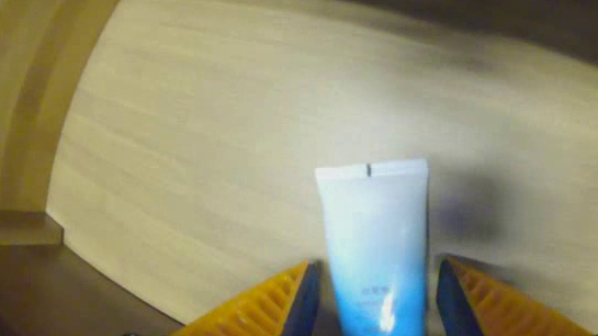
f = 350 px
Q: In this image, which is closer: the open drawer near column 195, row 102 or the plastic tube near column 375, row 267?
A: plastic tube
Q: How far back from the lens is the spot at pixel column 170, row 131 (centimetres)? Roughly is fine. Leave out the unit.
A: 18
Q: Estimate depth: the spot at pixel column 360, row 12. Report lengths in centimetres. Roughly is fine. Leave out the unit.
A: 16
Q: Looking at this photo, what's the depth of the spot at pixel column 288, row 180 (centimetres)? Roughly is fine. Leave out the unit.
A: 17
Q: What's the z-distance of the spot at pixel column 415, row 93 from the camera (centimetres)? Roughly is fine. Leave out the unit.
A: 15
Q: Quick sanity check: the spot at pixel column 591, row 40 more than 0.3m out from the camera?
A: no
